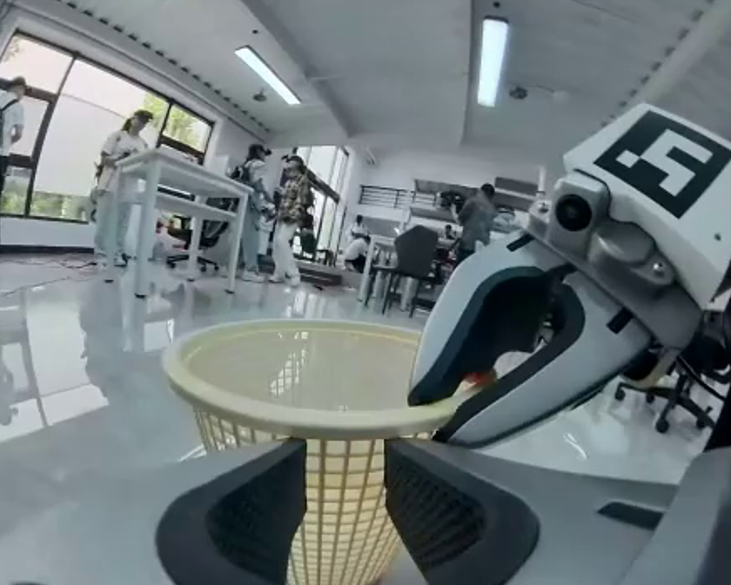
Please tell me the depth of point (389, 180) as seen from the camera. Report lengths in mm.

It's about 5973 mm away.

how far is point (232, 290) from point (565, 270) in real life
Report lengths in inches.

78.0 in

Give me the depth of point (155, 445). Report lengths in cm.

Somewhere near 29.8 cm.

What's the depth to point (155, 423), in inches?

Depth: 13.6 in.

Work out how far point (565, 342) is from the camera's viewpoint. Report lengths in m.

Depth: 0.094 m.

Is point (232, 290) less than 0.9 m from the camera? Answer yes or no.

no

